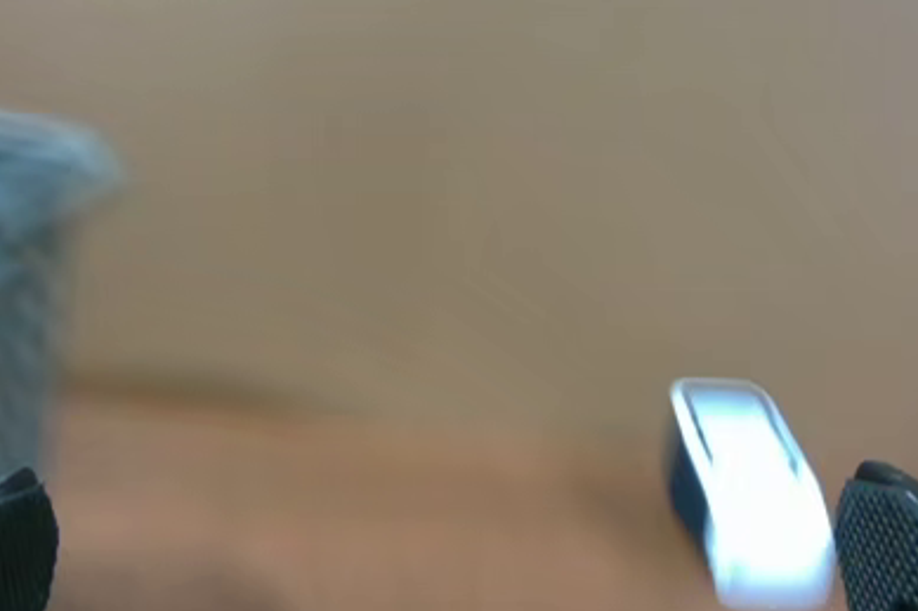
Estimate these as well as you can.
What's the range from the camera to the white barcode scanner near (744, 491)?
roughly 53.3 cm

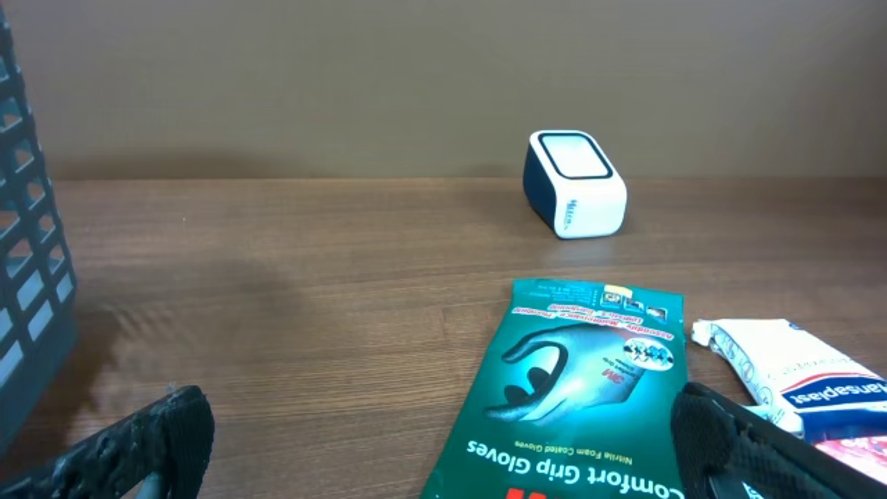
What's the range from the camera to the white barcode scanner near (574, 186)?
roughly 48.6 cm

